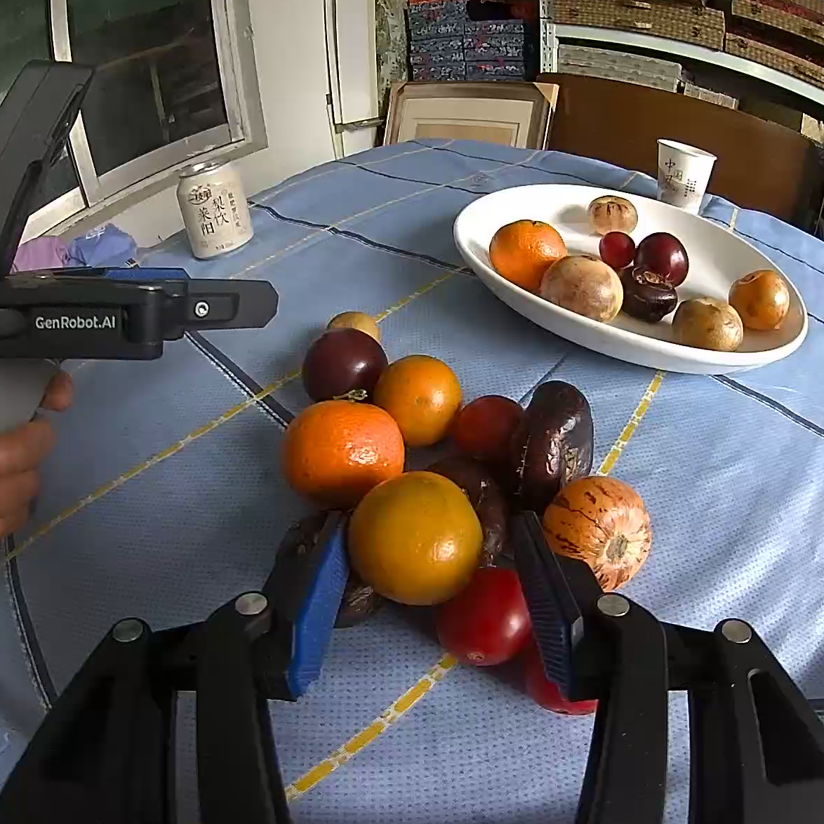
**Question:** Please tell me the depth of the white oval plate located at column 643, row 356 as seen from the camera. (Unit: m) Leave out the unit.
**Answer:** 0.189

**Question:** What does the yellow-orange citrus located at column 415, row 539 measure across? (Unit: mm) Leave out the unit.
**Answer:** 36

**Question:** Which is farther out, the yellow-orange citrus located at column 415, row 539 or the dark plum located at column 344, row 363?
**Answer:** dark plum

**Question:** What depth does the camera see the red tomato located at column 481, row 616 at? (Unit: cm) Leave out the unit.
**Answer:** 11.1

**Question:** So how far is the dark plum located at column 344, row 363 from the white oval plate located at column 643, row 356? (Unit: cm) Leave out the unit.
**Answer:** 13.9

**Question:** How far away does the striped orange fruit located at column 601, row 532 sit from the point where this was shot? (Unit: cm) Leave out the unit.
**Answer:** 12.1

